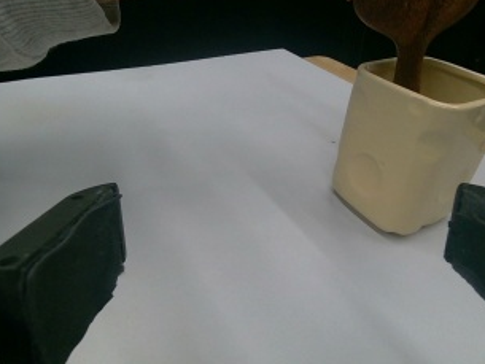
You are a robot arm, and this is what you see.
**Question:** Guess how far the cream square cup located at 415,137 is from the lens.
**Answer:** ~21 centimetres

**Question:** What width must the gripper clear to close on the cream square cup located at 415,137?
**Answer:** ~10 centimetres

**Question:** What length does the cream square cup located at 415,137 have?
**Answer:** ~14 centimetres

